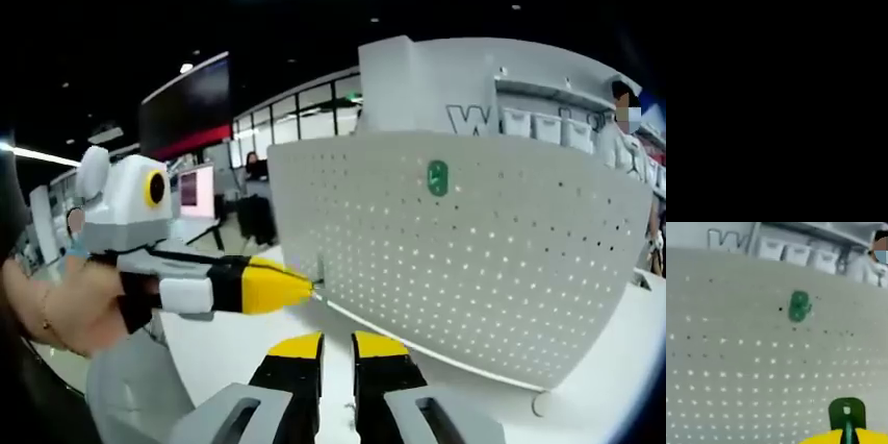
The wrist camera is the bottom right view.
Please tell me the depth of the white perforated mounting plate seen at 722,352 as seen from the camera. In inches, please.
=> 10.9 inches
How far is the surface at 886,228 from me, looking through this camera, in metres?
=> 2.363 metres
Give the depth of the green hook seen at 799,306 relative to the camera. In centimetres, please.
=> 28.1 centimetres
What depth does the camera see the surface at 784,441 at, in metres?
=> 0.354 metres
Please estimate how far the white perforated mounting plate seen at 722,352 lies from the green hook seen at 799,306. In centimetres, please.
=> 12.9 centimetres
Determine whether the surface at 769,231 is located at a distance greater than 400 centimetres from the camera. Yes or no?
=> no
